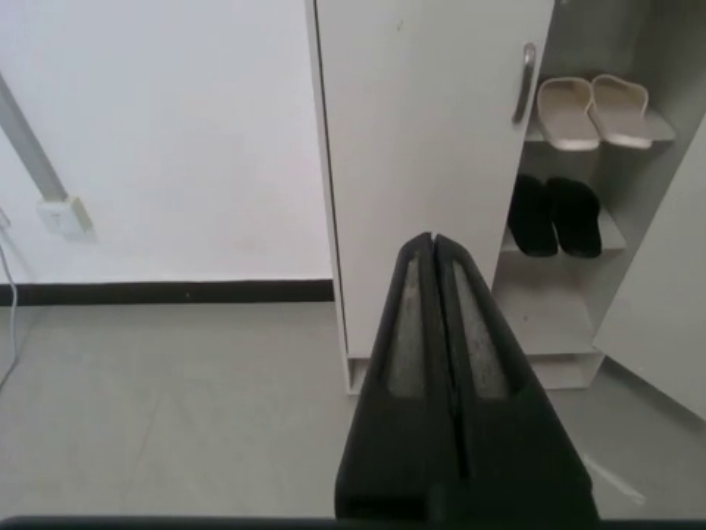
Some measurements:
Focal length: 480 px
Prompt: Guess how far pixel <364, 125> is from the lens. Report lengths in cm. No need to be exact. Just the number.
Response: 64

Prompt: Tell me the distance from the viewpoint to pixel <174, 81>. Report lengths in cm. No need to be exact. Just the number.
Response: 93

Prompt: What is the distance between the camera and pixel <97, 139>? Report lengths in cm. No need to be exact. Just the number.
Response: 101

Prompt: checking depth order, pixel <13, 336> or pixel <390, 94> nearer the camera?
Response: pixel <390, 94>

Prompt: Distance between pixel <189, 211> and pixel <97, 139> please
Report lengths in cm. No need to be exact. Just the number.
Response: 23

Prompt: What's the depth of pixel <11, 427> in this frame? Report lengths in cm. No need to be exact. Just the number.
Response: 112

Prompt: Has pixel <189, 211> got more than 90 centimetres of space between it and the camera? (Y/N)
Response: Y

